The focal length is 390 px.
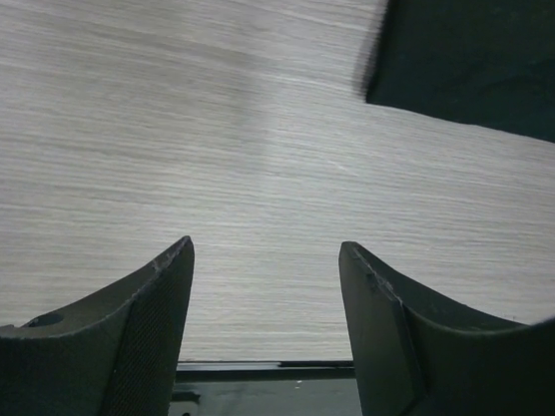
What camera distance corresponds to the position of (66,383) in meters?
0.06

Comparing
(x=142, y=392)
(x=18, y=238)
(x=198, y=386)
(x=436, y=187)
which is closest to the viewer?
(x=142, y=392)

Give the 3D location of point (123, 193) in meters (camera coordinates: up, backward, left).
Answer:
(0.009, -0.243, 0.096)

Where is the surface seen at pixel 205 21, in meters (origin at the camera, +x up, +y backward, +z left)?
(0.104, -0.215, 0.040)

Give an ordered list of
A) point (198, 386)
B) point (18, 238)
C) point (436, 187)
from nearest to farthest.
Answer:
1. point (18, 238)
2. point (436, 187)
3. point (198, 386)

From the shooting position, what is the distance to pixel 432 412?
0.07 m

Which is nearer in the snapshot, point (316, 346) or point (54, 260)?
point (54, 260)

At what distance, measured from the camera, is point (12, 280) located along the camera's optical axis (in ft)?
0.82

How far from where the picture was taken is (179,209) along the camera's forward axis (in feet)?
0.84

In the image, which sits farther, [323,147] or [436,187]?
[436,187]

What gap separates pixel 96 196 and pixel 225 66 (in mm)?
111

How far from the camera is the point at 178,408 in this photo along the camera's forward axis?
1.048 ft

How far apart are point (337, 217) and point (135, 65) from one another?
6.52 inches

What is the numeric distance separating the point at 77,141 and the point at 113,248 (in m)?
0.07

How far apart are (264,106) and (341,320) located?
188 mm

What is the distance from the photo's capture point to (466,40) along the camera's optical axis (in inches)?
9.47

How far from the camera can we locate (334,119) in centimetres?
25.4

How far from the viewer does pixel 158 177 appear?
0.800 ft

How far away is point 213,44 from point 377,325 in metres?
0.18

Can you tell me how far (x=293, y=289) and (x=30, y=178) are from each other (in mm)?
192

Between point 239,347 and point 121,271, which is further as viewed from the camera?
point 239,347

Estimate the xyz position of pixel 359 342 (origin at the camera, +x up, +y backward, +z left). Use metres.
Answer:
(-0.040, -0.117, -0.024)

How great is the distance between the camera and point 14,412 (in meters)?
0.05
